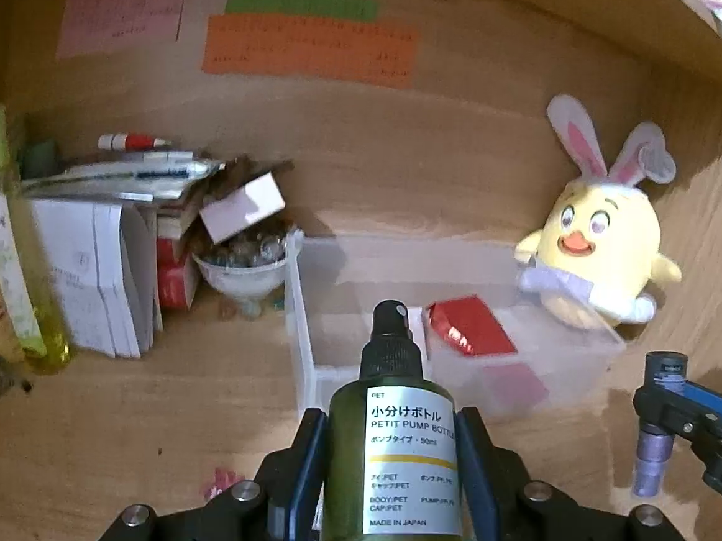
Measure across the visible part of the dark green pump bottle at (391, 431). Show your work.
Actual span: about 3.5 cm
Opposite edges: (329, 431), (453, 431)
Span in the image = 453 - 329 = 124 px
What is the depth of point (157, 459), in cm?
20.3
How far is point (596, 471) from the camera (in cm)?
25.8
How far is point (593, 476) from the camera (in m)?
0.253
